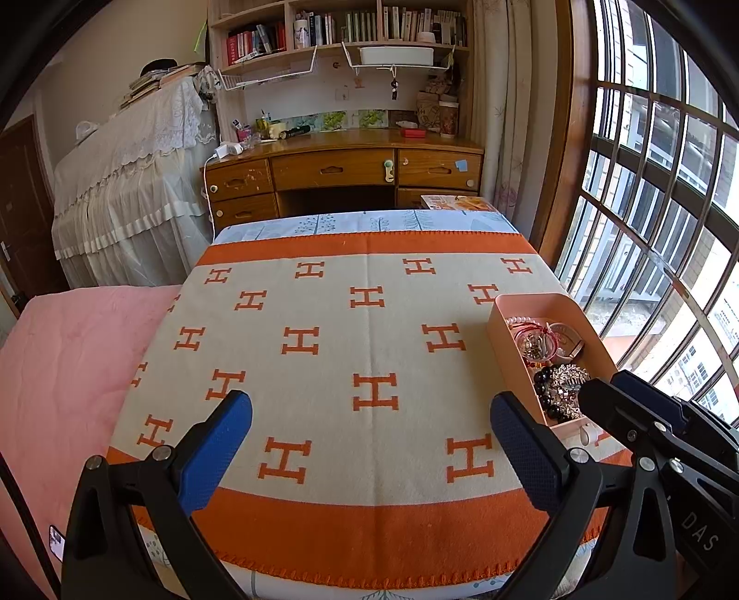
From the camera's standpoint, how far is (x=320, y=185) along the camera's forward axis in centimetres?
104.6

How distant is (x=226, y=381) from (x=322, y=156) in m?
0.95

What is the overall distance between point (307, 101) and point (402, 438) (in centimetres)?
161.9

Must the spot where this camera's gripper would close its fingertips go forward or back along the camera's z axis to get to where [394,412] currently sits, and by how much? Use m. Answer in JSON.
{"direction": "forward", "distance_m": 0.138}

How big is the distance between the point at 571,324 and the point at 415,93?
4.677 ft

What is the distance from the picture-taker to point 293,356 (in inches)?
12.83

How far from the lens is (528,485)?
0.230 ft

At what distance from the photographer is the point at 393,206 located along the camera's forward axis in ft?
3.65

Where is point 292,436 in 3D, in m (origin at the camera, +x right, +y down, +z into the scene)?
(-0.074, 0.121, 0.254)

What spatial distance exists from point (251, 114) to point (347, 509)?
175.8 cm

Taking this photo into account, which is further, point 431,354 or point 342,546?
point 431,354

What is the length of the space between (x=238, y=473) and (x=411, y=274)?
1.161ft

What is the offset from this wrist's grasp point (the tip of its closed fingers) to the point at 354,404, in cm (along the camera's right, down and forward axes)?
(-1.4, 5.8, 14.8)

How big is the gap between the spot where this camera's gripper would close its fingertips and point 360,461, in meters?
0.14

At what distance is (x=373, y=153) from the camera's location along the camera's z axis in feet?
3.11

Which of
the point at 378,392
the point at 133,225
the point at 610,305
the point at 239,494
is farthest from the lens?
the point at 610,305

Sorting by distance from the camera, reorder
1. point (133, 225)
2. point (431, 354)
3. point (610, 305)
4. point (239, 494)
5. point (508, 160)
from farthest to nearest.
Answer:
point (610, 305)
point (133, 225)
point (508, 160)
point (431, 354)
point (239, 494)

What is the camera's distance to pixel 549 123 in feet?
2.06

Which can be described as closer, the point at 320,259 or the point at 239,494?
the point at 239,494

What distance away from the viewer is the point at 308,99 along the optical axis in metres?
1.19

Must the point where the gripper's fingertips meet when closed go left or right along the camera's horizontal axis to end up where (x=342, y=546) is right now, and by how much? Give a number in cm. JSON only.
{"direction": "left", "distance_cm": 2.1}

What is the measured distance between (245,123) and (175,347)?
1.44m

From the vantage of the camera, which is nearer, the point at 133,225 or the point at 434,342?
the point at 434,342

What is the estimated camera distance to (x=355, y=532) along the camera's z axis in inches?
7.30

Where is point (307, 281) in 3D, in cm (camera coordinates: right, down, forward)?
(-9.2, -4.9, 42.7)

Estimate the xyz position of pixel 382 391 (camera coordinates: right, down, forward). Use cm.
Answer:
(1.5, 8.1, 28.8)

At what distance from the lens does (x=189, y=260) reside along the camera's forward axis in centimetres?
115.7
